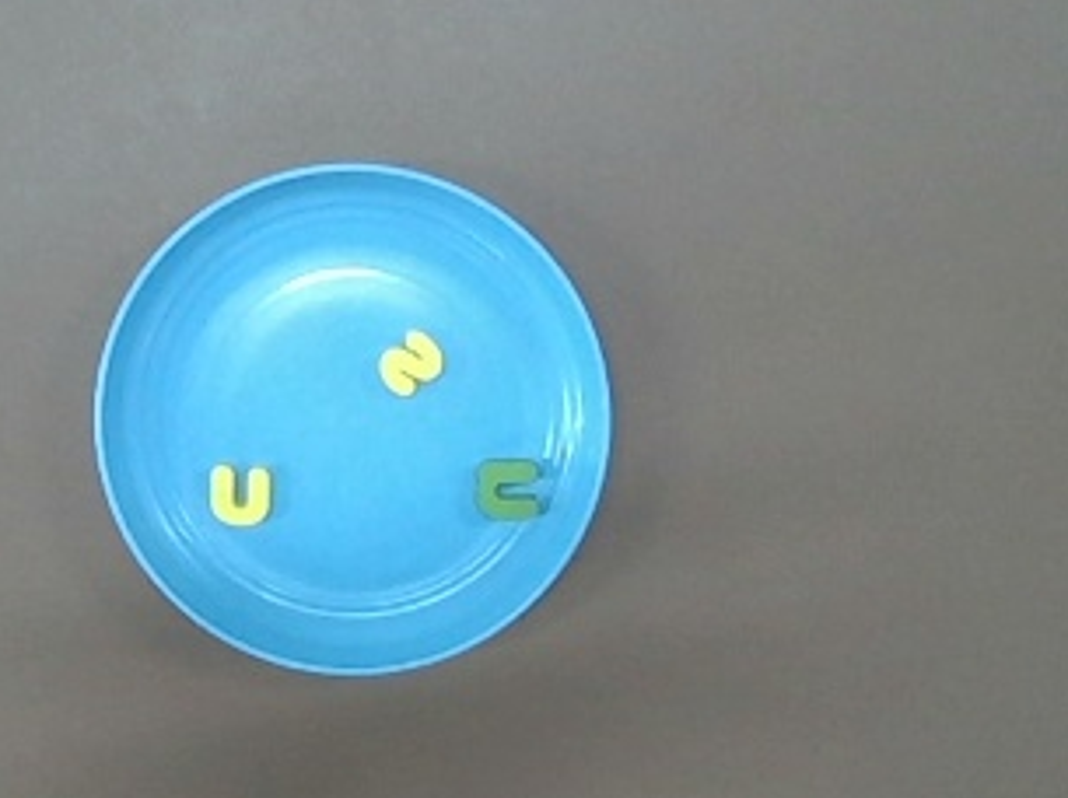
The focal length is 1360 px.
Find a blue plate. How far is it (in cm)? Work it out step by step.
Position in the image: (351, 418)
Opposite edges: (92, 420), (611, 420)
Apparent size = 611 - 92 = 519 px
Actual size ≈ 19.8 cm
Depth = focal length × actual size / apparent size = 1360 × 19.8 / 519 = 51.9 cm
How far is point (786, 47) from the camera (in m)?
0.52
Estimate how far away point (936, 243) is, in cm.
53.4
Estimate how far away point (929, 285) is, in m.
0.54
